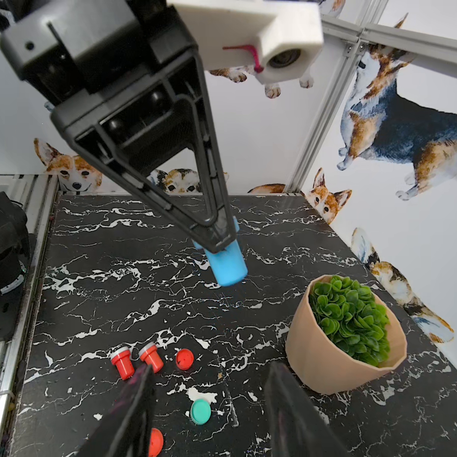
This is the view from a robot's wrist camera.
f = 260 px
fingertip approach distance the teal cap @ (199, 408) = 14 cm
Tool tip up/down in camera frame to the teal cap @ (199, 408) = Down
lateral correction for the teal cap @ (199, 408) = Left
